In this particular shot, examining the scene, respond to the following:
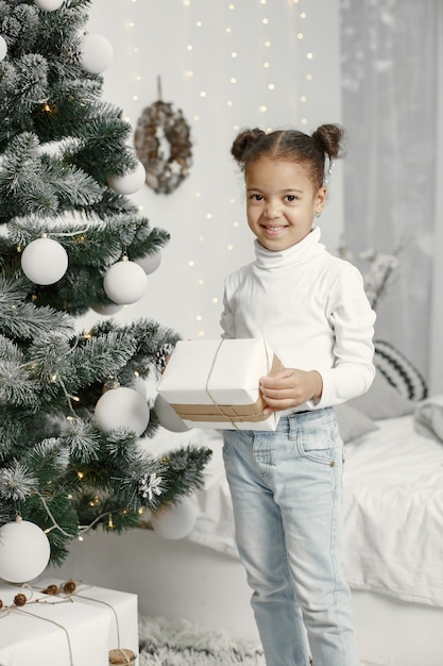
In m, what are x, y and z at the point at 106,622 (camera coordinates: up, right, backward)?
(-0.53, -0.21, -1.51)

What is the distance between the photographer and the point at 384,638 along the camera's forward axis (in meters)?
1.93

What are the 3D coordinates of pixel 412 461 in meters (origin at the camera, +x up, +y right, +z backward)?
(-0.35, 0.53, -2.26)

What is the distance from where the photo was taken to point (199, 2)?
285cm

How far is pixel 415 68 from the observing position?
413 cm

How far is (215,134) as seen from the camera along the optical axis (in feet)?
9.66

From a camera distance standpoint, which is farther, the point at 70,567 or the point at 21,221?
the point at 70,567

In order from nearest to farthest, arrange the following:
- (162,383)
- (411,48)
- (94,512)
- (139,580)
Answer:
(162,383) → (94,512) → (139,580) → (411,48)

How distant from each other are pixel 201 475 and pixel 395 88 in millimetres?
3052

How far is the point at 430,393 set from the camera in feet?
13.7

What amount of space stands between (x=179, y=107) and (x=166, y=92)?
0.08m

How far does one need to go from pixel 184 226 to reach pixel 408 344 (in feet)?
5.98

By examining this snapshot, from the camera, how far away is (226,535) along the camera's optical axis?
6.84 ft

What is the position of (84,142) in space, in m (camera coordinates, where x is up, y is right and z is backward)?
(0.38, -0.27, -1.63)

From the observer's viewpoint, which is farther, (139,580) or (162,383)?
(139,580)

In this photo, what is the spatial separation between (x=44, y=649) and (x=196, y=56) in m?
2.09

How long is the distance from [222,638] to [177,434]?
0.62 m

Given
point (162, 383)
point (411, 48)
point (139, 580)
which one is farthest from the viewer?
point (411, 48)

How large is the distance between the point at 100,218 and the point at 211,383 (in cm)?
60

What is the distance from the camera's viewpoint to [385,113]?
4.17 meters

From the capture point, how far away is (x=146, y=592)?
2268mm

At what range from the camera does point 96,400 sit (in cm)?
174

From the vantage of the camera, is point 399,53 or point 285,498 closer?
point 285,498
